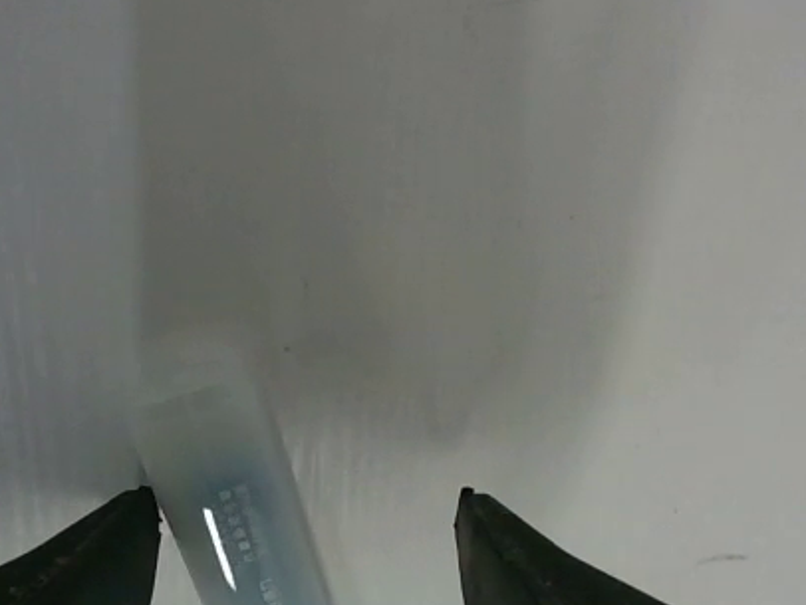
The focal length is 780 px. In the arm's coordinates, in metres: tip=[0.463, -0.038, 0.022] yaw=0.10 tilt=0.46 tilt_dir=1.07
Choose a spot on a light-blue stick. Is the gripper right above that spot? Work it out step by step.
Light-blue stick: pixel (251, 590)
Going straight down, the gripper lands at: (292, 482)
Gap right in the image ≈ -0.012 m
Gap up in the image ≈ -0.015 m
Image right, in the arm's axes = (cos(yaw), sin(yaw)) = (cos(0.10), sin(0.10)) = (0.995, 0.100)
Image up, in the arm's axes = (-sin(yaw), cos(yaw)) = (-0.100, 0.995)
Move = gap right × image right + gap up × image up = -0.012 × (0.995, 0.100) + (-0.015) × (-0.100, 0.995) = (-0.010, -0.016) m
New position = tip + move = (0.463, -0.038) + (-0.010, -0.016) = (0.453, -0.054) m
Distance to move = √((-0.010)² + (-0.016)²) = 0.019 m
Lined up (within 0.02 m)? 0.019 < 0.02, so yes
